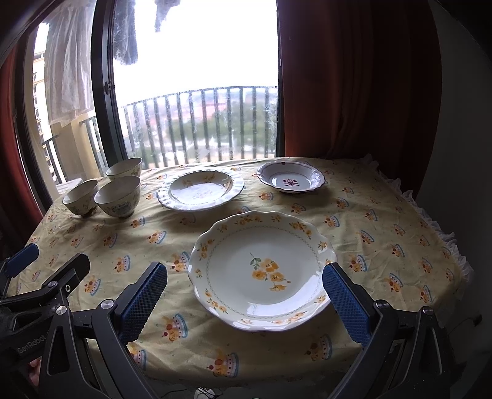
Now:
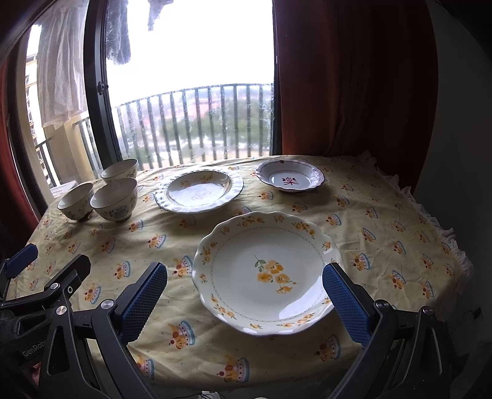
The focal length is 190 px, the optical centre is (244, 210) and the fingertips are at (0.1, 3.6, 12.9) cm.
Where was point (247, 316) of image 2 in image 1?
[239, 311]
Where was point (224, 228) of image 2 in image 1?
[221, 226]
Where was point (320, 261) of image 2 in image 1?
[316, 261]
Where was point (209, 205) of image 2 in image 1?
[209, 204]
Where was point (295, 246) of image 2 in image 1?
[291, 246]
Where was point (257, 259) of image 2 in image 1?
[252, 257]
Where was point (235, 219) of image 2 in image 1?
[233, 217]
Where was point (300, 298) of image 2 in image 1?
[293, 296]
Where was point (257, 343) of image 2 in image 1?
[248, 338]
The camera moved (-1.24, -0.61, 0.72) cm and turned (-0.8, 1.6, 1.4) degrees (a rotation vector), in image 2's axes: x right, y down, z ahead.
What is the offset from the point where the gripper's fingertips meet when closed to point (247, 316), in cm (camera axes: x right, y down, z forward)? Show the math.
Same point in image 1: (239, 311)
Lens distortion: noticeable, but triangulation still works here
Without the rotation = (239, 311) rotated by (0.8, -1.6, -1.4) degrees = (236, 308)
Disparity in x = 236 − 247 = -11 px
Pixels from centre = 236 − 244 = -8 px
Depth = (focal length × move right − pixels from centre × move ahead) / disparity = (190 × (-1.24) − (-8) × 0.72) / (-11) = (-235.6 − (-5.76)) / (-11) = -229.84 / (-11) = 20.9 cm
Right of the camera ≈ 0.4 cm
Down from the camera ≈ 13.1 cm
From the fingertips = (right, down, depth) − fingertips = (0.4, 13.1, 20.9) − (0.1, 3.6, 12.9) = (0.3, 9.5, 8.0) cm
Between the fingers? no
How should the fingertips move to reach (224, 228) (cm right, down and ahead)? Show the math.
Same point in image 1: (221, 226)
Lens distortion: small
Without the rotation = (221, 226) rotated by (0.8, -1.6, -1.4) degrees = (216, 224)
Disparity in x = 216 − 224 = -8 px, too small to triangulate
Estimated depth ≈ 30.9 cm
Right of the camera = (x − centre x) × depth / focal length = (224 − 244) × 30.9 / 190 = -3.3 cm
Down from the camera = (y − centre y) × depth / focal length = (228 − 210) × 30.9 / 190 = 2.9 cm
From the fingertips = (right, down, depth) − fingertips = (-3.3, 2.9, 30.9) − (0.1, 3.6, 12.9) = (-3.4, -0.7, 18.0) cm
Between the fingers? no
